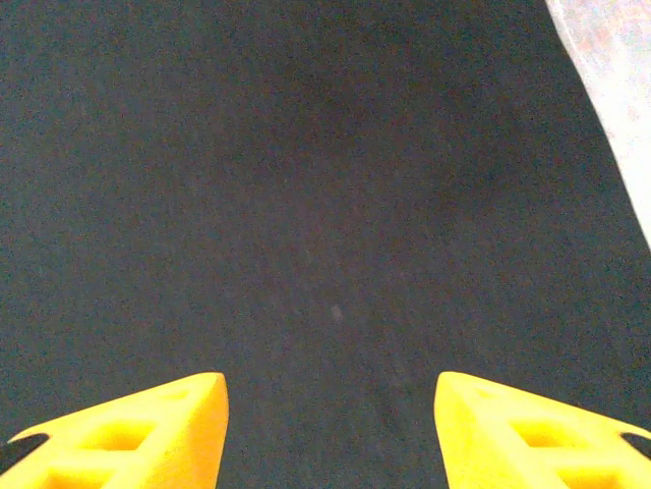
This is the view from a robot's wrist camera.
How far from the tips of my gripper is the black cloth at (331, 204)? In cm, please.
~7.4 centimeters
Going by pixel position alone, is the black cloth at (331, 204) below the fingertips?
no
